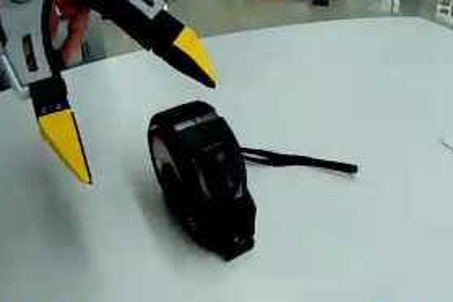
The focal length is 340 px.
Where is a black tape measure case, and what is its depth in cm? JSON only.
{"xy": [194, 146], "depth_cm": 20.8}
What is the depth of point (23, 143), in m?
0.356
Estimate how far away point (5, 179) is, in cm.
30.2
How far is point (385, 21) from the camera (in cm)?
77.8
